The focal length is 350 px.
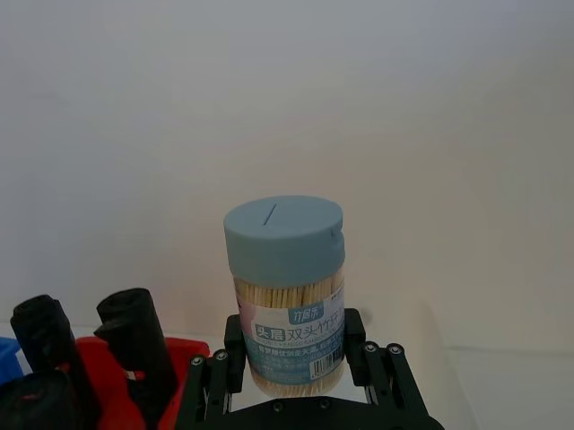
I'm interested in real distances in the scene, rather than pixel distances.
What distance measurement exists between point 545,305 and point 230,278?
1.258 ft

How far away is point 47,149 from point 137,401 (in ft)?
1.100

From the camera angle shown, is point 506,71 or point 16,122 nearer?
point 506,71

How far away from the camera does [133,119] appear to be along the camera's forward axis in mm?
421

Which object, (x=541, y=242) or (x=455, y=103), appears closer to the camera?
(x=455, y=103)

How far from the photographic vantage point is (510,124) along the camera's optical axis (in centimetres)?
34.3

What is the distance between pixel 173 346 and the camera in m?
0.406

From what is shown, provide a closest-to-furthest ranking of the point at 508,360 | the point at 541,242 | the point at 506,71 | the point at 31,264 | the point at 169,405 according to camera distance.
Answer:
the point at 506,71
the point at 169,405
the point at 541,242
the point at 508,360
the point at 31,264

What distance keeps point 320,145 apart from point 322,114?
0.110 ft

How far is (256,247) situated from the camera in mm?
117

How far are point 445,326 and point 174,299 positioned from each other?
14.66 inches

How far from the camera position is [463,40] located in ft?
1.068

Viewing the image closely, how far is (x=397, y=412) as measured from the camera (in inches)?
4.36

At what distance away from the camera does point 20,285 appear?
22.05 inches

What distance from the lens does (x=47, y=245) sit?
0.517 metres

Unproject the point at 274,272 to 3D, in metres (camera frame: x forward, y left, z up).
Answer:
(0.119, 0.004, -0.019)

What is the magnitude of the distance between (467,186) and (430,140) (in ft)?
0.213

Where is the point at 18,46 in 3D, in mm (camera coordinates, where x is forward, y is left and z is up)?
(412, 314, 199)

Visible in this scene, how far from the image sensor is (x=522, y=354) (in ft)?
1.427

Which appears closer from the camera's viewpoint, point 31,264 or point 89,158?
point 89,158

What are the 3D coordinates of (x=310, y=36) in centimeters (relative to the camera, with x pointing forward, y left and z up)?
(35.0, -2.5, 17.9)

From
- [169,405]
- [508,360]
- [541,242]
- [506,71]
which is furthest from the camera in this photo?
[508,360]

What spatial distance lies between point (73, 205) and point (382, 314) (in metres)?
0.429
